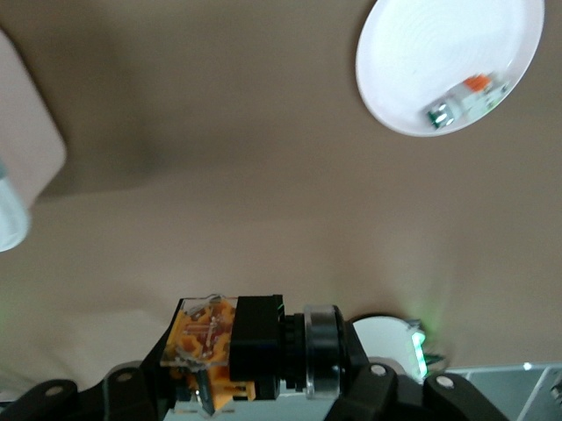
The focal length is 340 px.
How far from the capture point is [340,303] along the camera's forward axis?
2.064 ft

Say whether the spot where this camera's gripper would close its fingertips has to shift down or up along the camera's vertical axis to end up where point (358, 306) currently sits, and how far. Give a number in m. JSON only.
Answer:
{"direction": "down", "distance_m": 0.117}

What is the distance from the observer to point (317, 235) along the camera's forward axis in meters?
0.531

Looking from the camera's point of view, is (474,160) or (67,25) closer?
(67,25)

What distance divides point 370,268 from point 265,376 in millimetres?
485

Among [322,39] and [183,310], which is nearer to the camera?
[183,310]

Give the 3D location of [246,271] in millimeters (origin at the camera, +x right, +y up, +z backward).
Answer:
(-63, -102, -581)

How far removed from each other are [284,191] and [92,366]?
660 mm

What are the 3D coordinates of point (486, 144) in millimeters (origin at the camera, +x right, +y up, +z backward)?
(263, 87, -434)

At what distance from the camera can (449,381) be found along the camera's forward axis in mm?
101

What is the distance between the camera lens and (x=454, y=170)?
1.502ft

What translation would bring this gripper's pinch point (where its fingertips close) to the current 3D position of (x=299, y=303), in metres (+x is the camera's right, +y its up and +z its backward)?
(0.042, -0.109, -0.465)

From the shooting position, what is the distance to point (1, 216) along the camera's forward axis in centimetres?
32.5

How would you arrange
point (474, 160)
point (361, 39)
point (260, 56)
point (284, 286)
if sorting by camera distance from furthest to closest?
point (284, 286), point (474, 160), point (260, 56), point (361, 39)

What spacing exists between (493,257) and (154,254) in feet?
1.829

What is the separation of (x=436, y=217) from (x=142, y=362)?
47.8 centimetres

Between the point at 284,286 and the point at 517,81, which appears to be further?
the point at 284,286

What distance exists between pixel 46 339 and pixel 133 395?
0.800 meters

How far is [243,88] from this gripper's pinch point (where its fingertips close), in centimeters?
31.3

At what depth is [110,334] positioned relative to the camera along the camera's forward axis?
0.700 meters

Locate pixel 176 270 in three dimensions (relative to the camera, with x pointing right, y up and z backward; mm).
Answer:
(-183, -101, -581)

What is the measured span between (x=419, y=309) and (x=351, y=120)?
0.405 metres

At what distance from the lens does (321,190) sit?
1.578ft

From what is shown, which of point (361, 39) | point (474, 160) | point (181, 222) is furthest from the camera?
point (181, 222)

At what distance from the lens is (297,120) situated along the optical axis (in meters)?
0.420

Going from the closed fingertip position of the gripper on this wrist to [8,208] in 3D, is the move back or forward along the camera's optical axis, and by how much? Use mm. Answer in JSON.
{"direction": "forward", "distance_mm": 158}

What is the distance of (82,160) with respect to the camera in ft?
1.500
